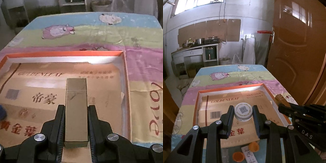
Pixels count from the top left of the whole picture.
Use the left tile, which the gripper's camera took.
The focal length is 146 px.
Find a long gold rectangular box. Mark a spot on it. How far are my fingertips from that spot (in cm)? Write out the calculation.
Where the fingertips would meet: at (78, 111), depth ≈ 12.9 cm
Long gold rectangular box: at (76, 110), depth ≈ 11.0 cm
Forward = object depth - fingertip depth = 11.0 - 12.9 = -1.9 cm
Right of the fingertips ≈ -0.2 cm
Down from the fingertips ≈ -0.6 cm
Distance = sqrt(forward^2 + right^2 + down^2) = sqrt((-1.9)^2 + (-0.2)^2 + (-0.6)^2) = 2.0 cm
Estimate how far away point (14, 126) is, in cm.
23.1
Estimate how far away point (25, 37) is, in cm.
49.5
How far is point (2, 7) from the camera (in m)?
1.978
